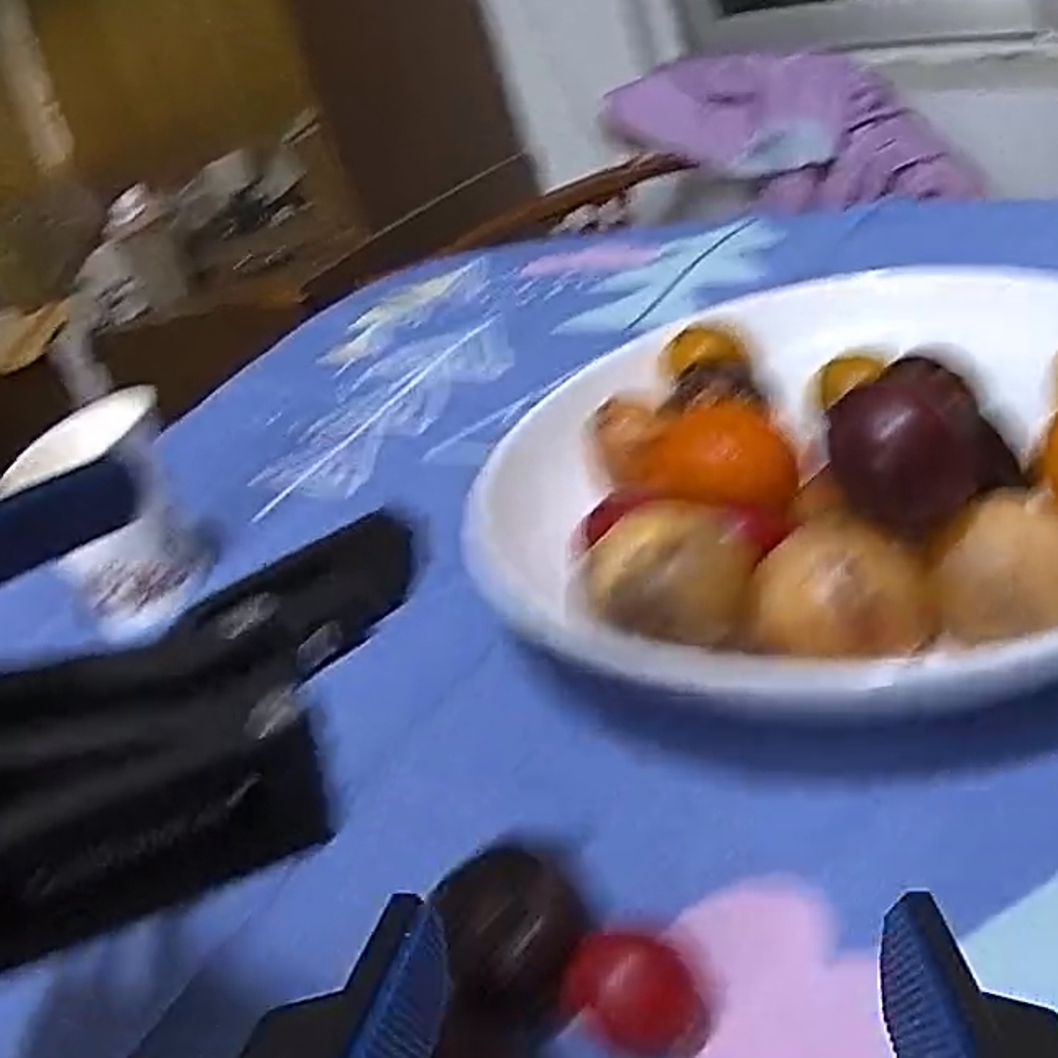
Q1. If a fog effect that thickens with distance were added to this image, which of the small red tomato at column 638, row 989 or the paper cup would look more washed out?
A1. the paper cup

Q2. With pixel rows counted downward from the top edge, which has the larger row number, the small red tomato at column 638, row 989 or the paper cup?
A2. the small red tomato

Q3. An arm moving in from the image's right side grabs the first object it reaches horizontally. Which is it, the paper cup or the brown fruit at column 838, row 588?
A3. the brown fruit

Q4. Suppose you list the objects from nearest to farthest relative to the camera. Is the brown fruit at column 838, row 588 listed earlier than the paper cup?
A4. yes

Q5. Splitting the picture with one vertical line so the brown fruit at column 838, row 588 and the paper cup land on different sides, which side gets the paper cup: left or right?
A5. left

